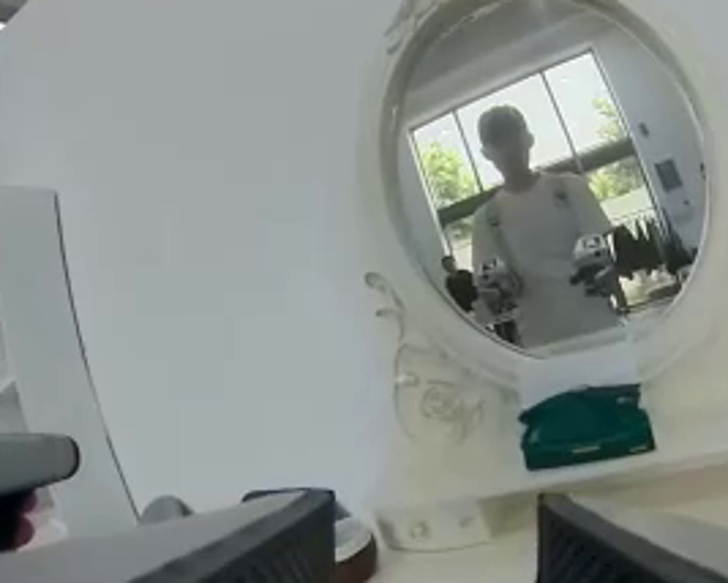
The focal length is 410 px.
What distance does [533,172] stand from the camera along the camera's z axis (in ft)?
1.709

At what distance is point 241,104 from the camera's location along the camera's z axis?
774 mm

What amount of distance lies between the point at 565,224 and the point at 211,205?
68.5cm

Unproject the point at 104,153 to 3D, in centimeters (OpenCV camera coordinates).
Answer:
(-75.8, -38.6, 109.7)

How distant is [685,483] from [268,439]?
74.1 centimetres

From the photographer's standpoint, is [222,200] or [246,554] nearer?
[246,554]

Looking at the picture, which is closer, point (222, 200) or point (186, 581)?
point (186, 581)

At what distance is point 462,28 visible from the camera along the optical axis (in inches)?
21.41

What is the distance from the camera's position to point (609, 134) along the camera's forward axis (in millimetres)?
458

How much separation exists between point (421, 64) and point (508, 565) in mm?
706

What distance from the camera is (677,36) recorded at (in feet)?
1.212

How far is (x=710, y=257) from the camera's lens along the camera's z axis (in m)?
0.384

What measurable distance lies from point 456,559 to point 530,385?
0.249 meters

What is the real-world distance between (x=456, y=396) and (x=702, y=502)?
13.90 inches

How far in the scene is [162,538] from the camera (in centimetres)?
7.1

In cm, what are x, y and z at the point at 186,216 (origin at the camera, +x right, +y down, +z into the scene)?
(-39.4, -16.2, 89.3)

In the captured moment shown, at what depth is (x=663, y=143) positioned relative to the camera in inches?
16.43

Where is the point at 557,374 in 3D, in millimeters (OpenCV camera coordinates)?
(234, 104, 461)

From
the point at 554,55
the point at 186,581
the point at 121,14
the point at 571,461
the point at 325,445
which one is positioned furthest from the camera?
the point at 121,14

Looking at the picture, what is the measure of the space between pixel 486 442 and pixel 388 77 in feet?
1.876

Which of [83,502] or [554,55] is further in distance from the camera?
[83,502]

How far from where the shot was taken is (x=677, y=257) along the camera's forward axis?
42.5cm

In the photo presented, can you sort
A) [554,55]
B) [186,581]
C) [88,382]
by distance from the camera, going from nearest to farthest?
[186,581]
[554,55]
[88,382]
